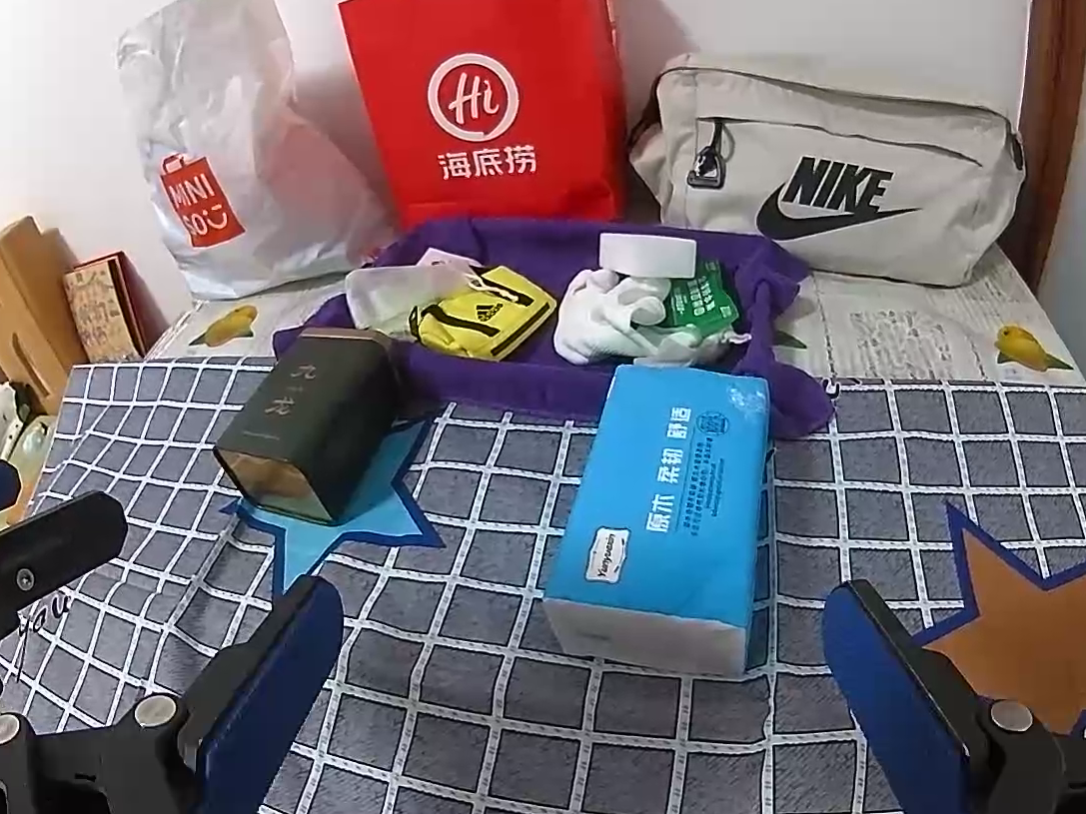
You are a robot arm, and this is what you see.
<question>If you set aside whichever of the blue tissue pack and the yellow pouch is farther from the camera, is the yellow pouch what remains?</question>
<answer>no</answer>
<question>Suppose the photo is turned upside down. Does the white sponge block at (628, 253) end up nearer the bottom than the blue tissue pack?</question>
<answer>yes</answer>
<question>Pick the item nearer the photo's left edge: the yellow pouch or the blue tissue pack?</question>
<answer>the yellow pouch</answer>
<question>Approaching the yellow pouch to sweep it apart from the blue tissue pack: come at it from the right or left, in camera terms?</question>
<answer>right</answer>
